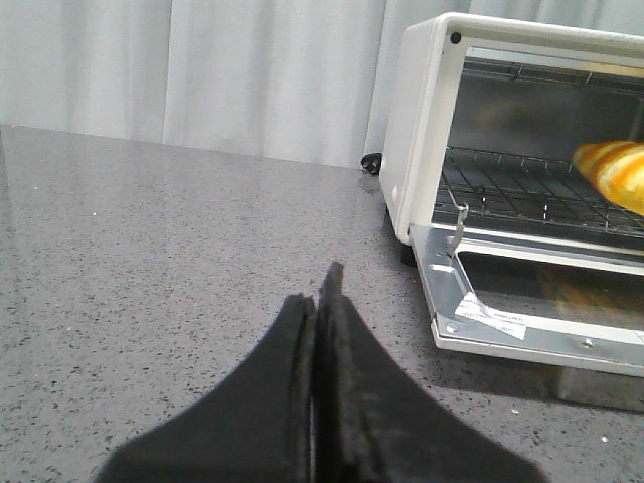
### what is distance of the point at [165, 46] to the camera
Depth: 72.5 cm.

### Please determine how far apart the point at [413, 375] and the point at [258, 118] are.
Somewhere around 56.0 cm.

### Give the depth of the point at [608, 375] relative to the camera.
Approximately 26.7 cm.

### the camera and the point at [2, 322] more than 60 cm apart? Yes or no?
no

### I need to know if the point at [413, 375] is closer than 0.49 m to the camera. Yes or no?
yes

